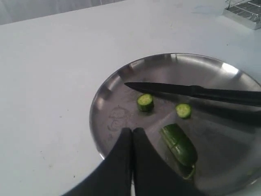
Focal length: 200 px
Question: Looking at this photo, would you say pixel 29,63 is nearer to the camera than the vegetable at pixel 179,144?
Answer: No.

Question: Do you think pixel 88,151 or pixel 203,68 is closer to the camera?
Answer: Pixel 88,151.

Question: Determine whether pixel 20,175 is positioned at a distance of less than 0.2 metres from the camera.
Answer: No.

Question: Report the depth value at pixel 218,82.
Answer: 0.323 metres.

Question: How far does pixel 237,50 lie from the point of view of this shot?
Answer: 0.390 metres.

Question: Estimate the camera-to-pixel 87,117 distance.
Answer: 0.298 metres.

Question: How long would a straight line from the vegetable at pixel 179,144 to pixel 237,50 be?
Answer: 0.259 metres.

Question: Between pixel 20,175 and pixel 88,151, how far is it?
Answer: 0.082 metres.

